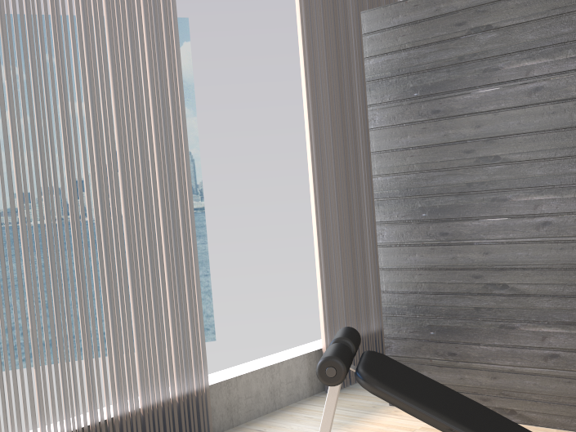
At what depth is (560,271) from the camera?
325 cm

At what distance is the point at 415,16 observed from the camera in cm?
368

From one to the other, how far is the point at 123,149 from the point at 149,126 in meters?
0.17

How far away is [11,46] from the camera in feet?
9.55

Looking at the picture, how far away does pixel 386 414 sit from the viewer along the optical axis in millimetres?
3779

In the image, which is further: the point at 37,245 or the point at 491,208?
the point at 491,208

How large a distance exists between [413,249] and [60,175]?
1.78m

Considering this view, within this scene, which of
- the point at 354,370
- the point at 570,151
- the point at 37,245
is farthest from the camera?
the point at 570,151

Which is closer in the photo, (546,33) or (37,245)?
(37,245)

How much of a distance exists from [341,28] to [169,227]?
74.0 inches

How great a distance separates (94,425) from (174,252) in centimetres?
86

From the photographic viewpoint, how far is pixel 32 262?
2923mm

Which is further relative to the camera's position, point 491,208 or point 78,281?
point 491,208

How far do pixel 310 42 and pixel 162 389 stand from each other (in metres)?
2.17

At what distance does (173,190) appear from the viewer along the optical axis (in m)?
3.50

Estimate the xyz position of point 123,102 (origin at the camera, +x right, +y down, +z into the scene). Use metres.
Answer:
(-0.74, -0.51, 3.35)

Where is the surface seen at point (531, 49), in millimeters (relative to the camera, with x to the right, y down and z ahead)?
(1115, -763, 3290)

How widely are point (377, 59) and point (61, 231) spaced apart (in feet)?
6.08

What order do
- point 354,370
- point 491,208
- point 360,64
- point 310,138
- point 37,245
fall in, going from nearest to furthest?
point 354,370 < point 37,245 < point 491,208 < point 310,138 < point 360,64

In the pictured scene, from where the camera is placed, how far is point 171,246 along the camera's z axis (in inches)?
136

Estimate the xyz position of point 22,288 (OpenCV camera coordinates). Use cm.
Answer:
(-104, 29, 288)

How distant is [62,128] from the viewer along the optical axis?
3.08m

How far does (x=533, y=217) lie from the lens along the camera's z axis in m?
3.33
